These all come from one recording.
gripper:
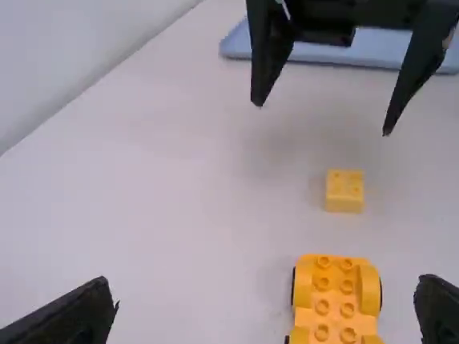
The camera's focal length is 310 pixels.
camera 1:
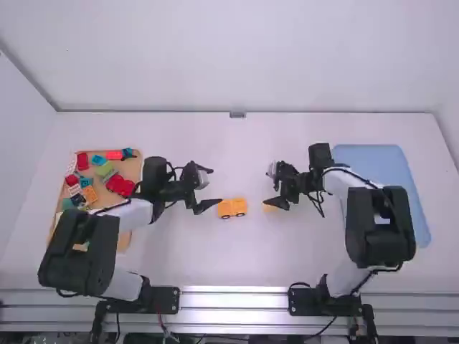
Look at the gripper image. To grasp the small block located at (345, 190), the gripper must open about 3 cm.
